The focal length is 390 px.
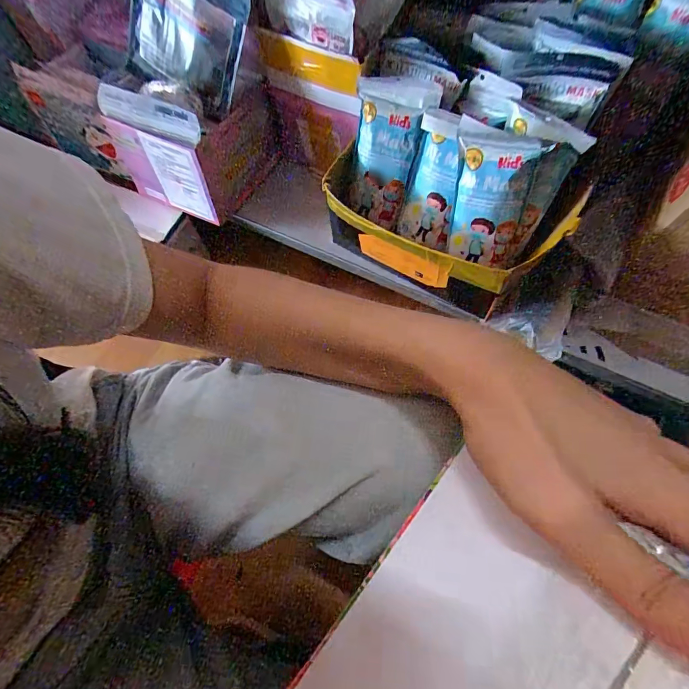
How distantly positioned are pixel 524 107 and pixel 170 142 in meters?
0.45

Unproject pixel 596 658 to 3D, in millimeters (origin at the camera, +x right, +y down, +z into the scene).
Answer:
(80, 99, 124)

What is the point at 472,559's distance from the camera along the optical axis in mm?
156

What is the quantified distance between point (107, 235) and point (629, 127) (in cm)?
53.2

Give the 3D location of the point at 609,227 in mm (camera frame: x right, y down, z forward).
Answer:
(329, -145, 486)

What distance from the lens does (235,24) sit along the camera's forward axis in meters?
0.49

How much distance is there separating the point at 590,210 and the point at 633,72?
0.14m

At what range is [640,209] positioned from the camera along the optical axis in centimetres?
46.8

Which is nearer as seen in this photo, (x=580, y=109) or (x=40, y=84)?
(x=580, y=109)

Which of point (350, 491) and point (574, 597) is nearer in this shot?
point (574, 597)

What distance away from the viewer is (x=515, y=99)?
0.47m

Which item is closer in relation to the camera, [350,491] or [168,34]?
[350,491]

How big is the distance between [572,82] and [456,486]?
1.556ft

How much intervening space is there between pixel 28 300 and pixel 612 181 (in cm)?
56.9

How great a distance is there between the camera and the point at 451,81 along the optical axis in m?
0.49

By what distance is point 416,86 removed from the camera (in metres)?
0.48

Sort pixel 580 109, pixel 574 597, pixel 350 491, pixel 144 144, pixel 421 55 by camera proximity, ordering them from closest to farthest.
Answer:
pixel 574 597 → pixel 350 491 → pixel 580 109 → pixel 421 55 → pixel 144 144

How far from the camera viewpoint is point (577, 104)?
43.3 cm

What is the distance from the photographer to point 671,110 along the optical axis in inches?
16.99

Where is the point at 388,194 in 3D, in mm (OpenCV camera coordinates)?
(64, -217, 567)

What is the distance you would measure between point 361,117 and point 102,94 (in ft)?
1.14

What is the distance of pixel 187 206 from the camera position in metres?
0.63

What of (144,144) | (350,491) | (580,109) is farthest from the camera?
(144,144)
